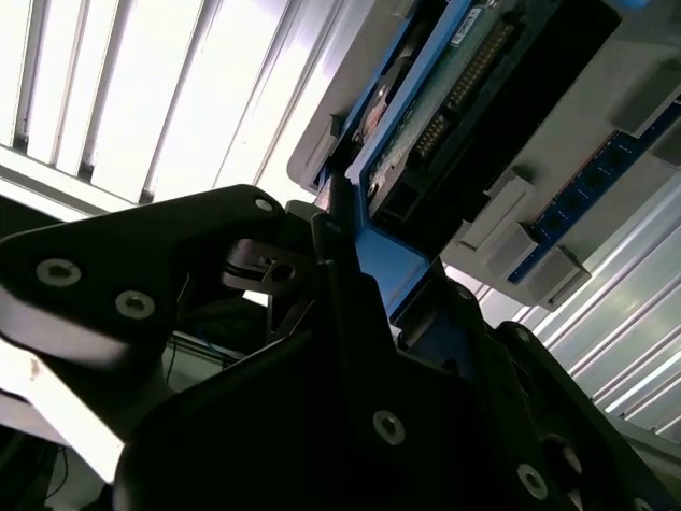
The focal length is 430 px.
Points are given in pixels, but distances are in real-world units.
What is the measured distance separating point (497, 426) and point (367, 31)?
0.675 ft

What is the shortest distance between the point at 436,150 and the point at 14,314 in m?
0.10

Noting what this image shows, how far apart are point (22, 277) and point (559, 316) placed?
339 millimetres

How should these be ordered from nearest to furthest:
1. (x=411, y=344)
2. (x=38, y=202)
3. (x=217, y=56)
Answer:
(x=411, y=344) < (x=217, y=56) < (x=38, y=202)

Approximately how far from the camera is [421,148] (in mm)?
119

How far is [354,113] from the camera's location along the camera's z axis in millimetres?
228

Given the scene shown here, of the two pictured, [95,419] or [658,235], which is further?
[658,235]

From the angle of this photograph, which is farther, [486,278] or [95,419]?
[486,278]

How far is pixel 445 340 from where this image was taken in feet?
0.37

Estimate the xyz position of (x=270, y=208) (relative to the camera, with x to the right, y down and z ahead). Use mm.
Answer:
(-19, -13, 117)

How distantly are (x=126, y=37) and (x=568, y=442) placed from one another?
269 mm

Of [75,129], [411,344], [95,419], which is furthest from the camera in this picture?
[75,129]

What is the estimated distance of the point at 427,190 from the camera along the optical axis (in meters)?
0.12

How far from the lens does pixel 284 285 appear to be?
0.12m

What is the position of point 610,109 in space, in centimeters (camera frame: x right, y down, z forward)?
(15.2, -8.2, 23.7)

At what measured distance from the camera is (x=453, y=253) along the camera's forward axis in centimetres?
28.4

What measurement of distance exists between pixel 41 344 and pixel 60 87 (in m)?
0.24

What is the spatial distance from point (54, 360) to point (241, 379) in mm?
30

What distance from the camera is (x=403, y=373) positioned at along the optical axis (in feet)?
0.28

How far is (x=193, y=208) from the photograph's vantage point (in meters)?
0.10

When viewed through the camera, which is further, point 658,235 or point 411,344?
point 658,235

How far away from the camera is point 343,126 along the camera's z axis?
0.24 m

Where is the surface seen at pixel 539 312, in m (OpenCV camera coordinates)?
(0.150, 0.043, 0.320)
